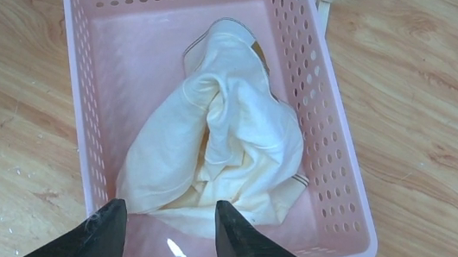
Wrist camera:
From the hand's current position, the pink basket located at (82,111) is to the left.
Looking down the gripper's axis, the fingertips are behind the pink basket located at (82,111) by 13.2 cm.
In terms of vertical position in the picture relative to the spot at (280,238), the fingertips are further up.
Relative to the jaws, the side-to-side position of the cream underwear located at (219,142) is 2.9 cm to the right.
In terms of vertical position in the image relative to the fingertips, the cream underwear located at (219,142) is further up.
